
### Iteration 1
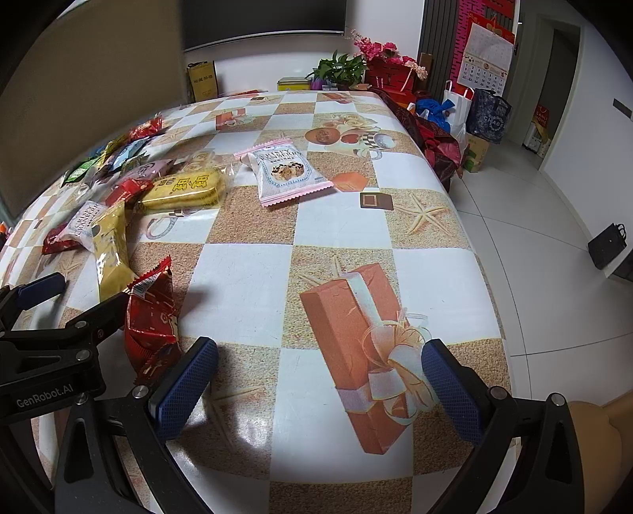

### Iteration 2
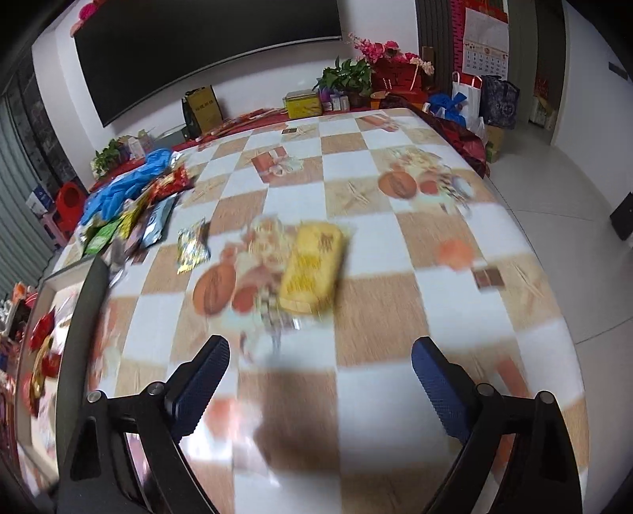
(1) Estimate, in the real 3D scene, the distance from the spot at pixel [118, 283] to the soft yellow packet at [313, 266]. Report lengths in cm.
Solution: 24 cm
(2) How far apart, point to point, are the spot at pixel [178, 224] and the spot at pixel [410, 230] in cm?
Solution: 26 cm
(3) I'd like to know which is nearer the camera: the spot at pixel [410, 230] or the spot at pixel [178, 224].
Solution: the spot at pixel [410, 230]
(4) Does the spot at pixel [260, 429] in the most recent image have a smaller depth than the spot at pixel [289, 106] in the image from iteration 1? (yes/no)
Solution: yes
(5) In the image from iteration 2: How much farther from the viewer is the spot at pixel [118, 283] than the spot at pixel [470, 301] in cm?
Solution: 7 cm
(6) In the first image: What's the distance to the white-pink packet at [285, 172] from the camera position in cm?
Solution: 17 cm
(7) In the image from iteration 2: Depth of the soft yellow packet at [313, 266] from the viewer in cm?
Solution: 17 cm
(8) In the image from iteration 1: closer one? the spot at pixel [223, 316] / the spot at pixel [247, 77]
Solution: the spot at pixel [223, 316]
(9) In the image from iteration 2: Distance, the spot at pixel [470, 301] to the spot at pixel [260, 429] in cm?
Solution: 16 cm
